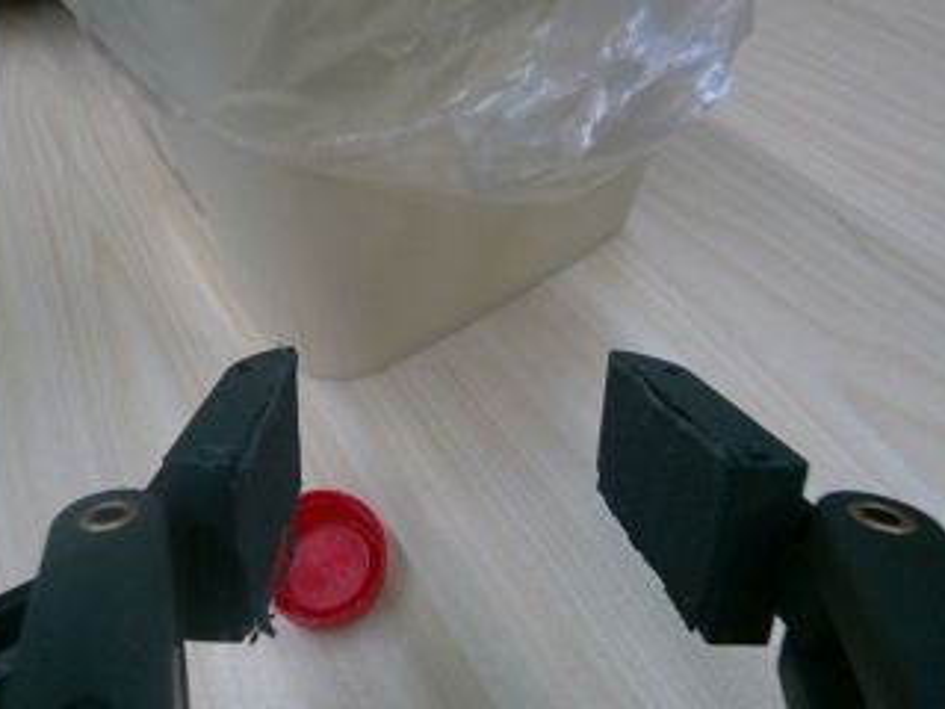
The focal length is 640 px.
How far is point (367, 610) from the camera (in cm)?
15.7
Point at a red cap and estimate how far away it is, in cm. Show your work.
Location: (335, 559)
Endpoints: (320, 628), (352, 496)
Apparent size = √((352 - 320)² + (628 - 496)²) = 136 px
True size ≈ 3.2 cm
Depth = focal length · true size / apparent size = 640 · 3.2 / 136 = 15.1 cm
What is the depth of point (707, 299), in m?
0.21
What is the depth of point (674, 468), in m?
0.08
